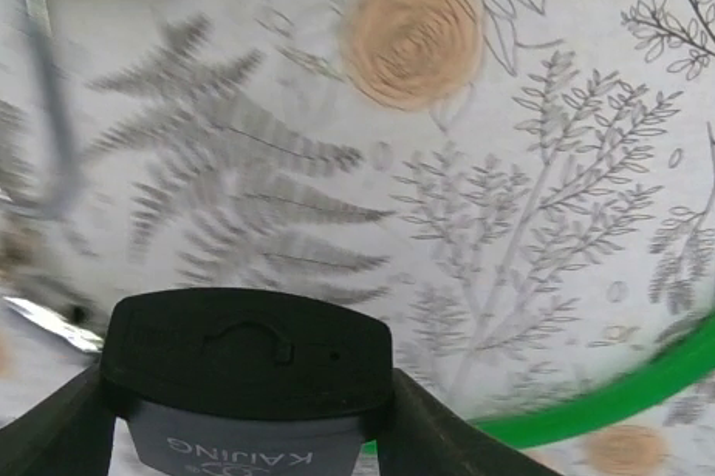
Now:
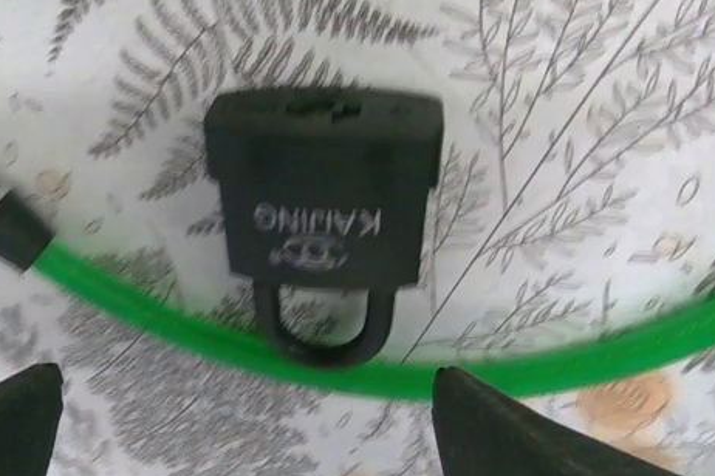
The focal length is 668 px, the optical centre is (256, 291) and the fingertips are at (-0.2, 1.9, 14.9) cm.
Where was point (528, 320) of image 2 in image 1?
[522, 399]
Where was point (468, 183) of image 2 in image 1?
[446, 306]
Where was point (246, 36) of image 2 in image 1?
[262, 231]
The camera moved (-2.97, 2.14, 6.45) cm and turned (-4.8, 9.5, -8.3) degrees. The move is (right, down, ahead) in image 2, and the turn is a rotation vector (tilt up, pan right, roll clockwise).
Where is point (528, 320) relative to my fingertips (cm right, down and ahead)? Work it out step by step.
Same point in image 1: (522, 399)
Lens distortion: small
Corrected for the turn = (522, 399) rotated by (4.8, -9.5, 8.3) degrees = (386, 366)
Parallax in x = 386 - 528 = -142 px
Pixels from centre = 386 - 256 = 130 px
Depth = (focal length * move right - pixels from centre * move ahead) / parallax = (668 * (-2.97) - 130 * 6.45) / (-142) = (-1983.96 - 838.5) / (-142) = -2822.46 / (-142) = 19.9 cm
Right of the camera = (x - centre x) * depth / focal length = (528 - 256) * 19.9 / 668 = 8.1 cm
Down from the camera = (y - centre y) * depth / focal length = (320 - 291) * 19.9 / 668 = 0.9 cm
Offset = (right, down, depth) - fingertips = (8.1, 0.9, 19.9) - (-0.2, 1.9, 14.9) = (8.3, -1.0, 5.0) cm
Between the fingers? no
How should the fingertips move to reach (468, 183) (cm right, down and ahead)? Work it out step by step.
Same point in image 1: (446, 306)
Lens distortion: small
Corrected for the turn = (446, 306) rotated by (4.8, -9.5, 8.3) degrees = (331, 269)
Parallax in x = 331 - 468 = -137 px
Pixels from centre = 331 - 256 = 75 px
Depth = (focal length * move right - pixels from centre * move ahead) / parallax = (668 * (-2.97) - 75 * 6.45) / (-137) = (-1983.96 - 483.75) / (-137) = -2467.71 / (-137) = 18.0 cm
Right of the camera = (x - centre x) * depth / focal length = (468 - 256) * 18.0 / 668 = 5.7 cm
Down from the camera = (y - centre y) * depth / focal length = (183 - 291) * 18.0 / 668 = -2.9 cm
Offset = (right, down, depth) - fingertips = (5.7, -2.9, 18.0) - (-0.2, 1.9, 14.9) = (5.9, -4.8, 3.1) cm
Between the fingers? no
